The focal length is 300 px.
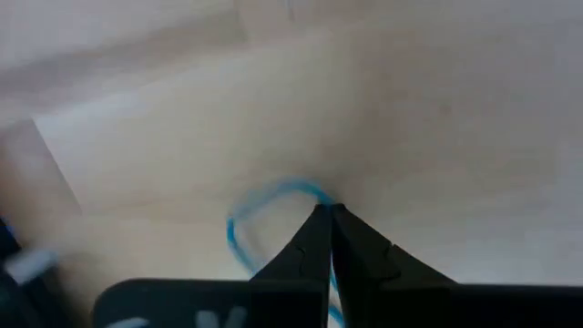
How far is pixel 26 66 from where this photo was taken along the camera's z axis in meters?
0.115

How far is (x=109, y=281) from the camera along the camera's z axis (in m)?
0.153

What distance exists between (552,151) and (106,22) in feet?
0.491

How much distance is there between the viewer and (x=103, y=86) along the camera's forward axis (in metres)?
0.111

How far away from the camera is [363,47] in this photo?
0.087 metres

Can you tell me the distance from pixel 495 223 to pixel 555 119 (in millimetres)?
36

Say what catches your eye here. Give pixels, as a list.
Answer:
- blue rubber band [265,202]

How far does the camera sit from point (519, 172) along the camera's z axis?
0.297ft

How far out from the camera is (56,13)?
0.341ft

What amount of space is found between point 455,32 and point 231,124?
75mm

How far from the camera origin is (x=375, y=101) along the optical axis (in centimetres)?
9.2

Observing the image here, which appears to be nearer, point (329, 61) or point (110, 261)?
point (329, 61)

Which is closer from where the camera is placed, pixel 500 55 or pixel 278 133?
pixel 500 55

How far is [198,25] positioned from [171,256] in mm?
100

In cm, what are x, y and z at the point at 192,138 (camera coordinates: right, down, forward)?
(-3.8, -1.1, 11.1)

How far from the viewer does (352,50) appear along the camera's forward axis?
88mm

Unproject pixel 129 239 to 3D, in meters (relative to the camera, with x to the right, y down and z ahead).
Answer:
(-0.078, 0.034, 0.139)

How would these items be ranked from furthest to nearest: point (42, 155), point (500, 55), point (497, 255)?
1. point (42, 155)
2. point (497, 255)
3. point (500, 55)
